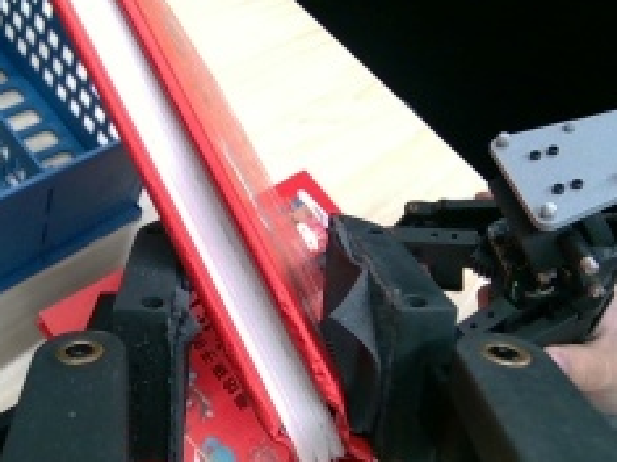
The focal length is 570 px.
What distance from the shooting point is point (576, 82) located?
3.560ft

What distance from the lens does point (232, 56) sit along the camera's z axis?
1.828 ft

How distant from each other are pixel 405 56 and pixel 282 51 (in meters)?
0.800

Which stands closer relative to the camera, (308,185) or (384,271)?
(384,271)

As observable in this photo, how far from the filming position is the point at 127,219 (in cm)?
39.8

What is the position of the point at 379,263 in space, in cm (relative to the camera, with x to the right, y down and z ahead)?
(1.1, 0.5, 9.6)

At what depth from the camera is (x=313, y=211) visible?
17.84 inches

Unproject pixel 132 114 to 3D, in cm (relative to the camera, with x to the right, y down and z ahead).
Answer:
(-3.0, -2.0, 9.4)

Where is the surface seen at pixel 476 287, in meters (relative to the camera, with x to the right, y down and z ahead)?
(0.144, 0.050, 0.529)

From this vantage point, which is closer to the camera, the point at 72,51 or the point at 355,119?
the point at 72,51

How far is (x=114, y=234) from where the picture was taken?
15.46 inches

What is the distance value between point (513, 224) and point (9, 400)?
11.05 inches

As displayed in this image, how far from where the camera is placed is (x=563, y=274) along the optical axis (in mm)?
279

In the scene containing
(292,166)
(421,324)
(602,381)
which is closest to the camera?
(421,324)

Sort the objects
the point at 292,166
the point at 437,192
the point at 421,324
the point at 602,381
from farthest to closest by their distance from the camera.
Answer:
the point at 437,192 → the point at 292,166 → the point at 602,381 → the point at 421,324

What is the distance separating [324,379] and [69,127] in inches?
15.24

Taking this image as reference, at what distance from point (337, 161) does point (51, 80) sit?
0.857 feet

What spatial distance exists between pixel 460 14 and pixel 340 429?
1.242 m

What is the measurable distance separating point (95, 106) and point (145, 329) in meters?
0.348

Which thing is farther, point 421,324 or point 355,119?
point 355,119

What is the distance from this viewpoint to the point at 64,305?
31.8 cm

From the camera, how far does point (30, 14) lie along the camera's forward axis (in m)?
0.400

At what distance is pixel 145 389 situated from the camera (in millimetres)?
79
